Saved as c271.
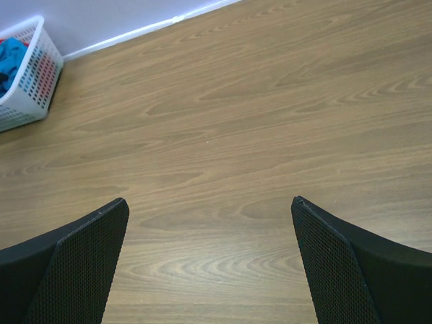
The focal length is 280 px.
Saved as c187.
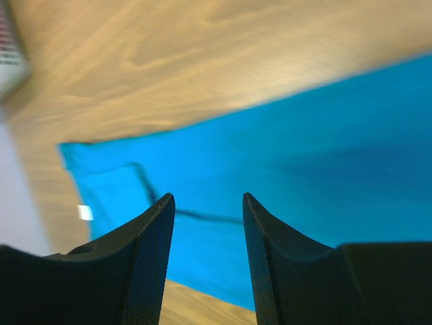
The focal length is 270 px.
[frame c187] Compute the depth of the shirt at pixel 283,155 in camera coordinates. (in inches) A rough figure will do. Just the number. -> 8
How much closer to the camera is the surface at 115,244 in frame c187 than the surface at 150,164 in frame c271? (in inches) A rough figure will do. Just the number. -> 15
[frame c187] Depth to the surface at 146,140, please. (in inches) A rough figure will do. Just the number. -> 11
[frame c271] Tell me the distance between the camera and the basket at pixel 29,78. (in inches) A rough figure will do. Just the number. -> 24
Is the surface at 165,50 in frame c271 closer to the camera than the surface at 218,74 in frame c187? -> No
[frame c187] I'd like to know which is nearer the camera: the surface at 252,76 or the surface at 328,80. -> surface at 328,80
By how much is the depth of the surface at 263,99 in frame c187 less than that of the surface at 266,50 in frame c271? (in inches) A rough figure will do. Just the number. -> 12
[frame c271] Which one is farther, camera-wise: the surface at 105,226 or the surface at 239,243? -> surface at 239,243
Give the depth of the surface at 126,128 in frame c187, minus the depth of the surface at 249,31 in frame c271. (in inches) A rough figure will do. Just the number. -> -8
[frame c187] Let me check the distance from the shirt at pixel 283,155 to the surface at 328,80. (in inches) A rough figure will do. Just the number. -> 2
